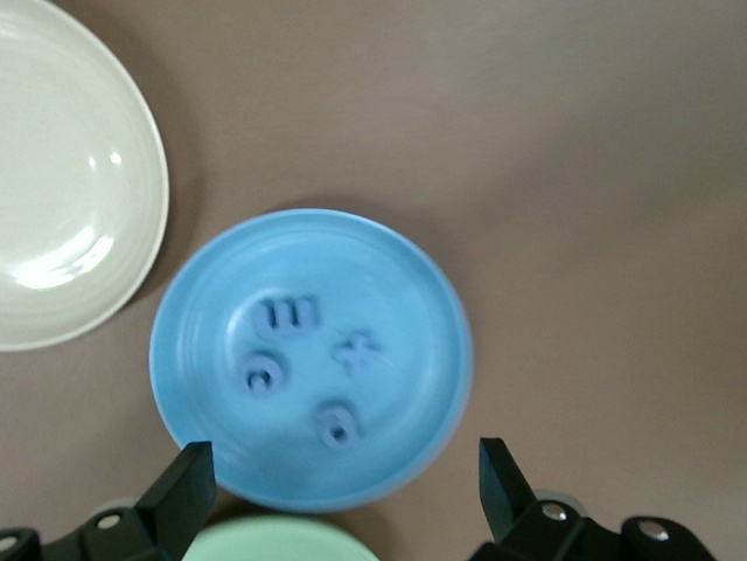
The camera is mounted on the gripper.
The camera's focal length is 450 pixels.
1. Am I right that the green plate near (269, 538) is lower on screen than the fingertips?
Yes.
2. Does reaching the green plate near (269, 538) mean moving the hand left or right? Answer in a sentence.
Measured against the claw, the green plate near (269, 538) lies left.
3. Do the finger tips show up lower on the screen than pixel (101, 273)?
Yes.
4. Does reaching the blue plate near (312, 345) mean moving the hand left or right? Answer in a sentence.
Measured against the claw, the blue plate near (312, 345) lies left.
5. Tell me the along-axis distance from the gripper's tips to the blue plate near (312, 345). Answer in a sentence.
The forward distance from the fingertips along the approach axis to the blue plate near (312, 345) is 14.0 cm.
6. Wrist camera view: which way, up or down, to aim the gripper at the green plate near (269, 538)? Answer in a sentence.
To be aimed dead at the green plate near (269, 538), I should move in my camera view down.
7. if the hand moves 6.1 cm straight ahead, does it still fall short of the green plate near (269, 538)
yes
